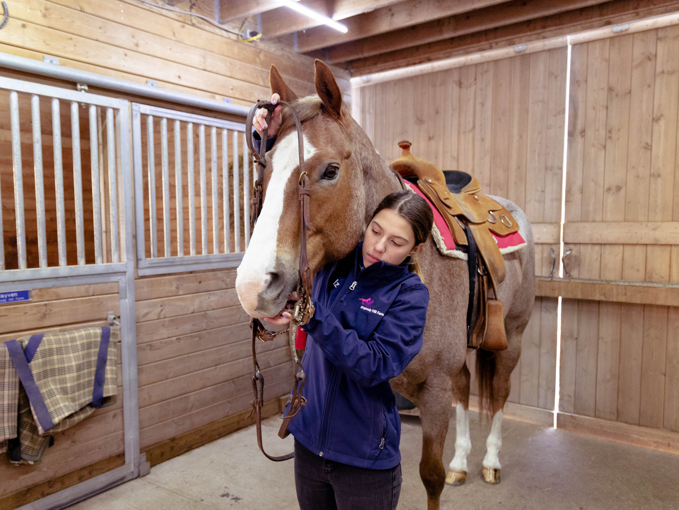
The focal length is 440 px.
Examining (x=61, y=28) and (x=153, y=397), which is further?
(x=153, y=397)

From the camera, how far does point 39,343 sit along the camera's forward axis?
1.88 metres

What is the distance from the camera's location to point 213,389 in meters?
2.68

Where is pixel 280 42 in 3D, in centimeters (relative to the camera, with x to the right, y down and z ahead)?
(-40, -145, 303)

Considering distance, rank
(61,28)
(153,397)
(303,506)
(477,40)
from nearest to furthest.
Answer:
(303,506) < (61,28) < (153,397) < (477,40)

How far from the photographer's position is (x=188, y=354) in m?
2.55

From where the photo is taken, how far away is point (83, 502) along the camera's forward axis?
2.07 meters

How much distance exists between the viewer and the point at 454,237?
167cm

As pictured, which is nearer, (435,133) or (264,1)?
(264,1)

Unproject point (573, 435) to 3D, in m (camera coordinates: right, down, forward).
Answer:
(1.48, 1.14, 2.80)

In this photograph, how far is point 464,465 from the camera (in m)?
2.28

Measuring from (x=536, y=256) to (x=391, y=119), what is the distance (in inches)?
59.5

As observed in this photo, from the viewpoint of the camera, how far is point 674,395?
257 centimetres

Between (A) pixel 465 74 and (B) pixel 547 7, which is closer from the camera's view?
(B) pixel 547 7

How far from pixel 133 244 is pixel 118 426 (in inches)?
36.1

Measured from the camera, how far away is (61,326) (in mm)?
2008

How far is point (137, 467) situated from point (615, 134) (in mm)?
3284

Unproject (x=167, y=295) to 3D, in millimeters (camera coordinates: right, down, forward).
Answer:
(-948, 224, 2444)

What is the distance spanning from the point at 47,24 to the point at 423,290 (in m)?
2.03

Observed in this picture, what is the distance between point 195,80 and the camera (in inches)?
99.5

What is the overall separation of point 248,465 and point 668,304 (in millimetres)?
2504

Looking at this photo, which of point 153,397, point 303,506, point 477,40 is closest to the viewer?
point 303,506

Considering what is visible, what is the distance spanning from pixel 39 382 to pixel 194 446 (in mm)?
1021
